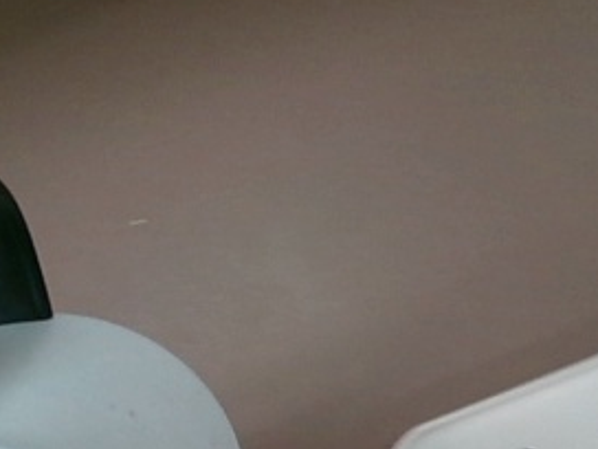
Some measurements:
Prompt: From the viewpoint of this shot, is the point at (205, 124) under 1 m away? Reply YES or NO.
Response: YES

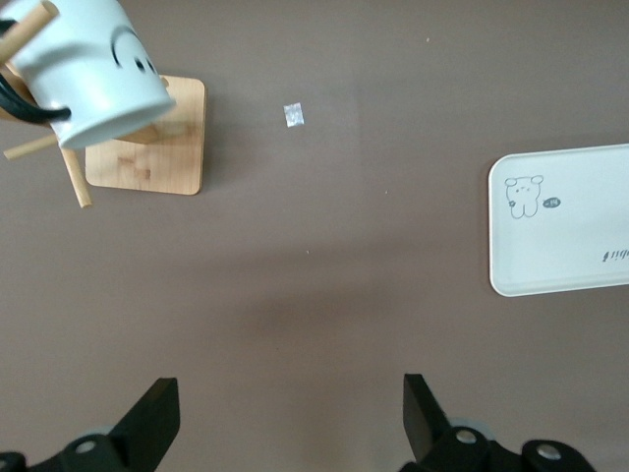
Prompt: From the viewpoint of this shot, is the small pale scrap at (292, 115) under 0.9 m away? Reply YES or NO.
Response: YES

